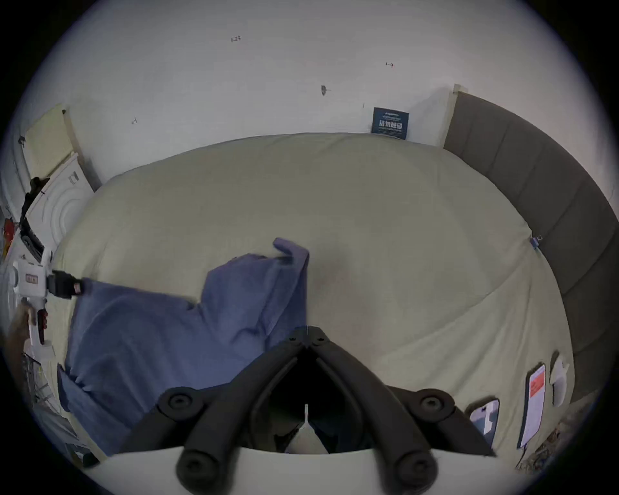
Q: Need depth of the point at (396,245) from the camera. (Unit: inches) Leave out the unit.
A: 10.4
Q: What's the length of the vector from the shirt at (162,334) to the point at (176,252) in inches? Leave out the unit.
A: 5.7
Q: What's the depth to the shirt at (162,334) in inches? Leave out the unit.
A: 7.0
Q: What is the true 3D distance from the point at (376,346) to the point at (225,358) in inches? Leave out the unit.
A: 6.7
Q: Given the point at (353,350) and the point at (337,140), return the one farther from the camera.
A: point at (337,140)
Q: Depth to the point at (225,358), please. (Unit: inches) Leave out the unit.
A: 6.7
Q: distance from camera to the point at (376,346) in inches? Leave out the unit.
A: 7.0
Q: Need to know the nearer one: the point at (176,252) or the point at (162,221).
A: point at (176,252)
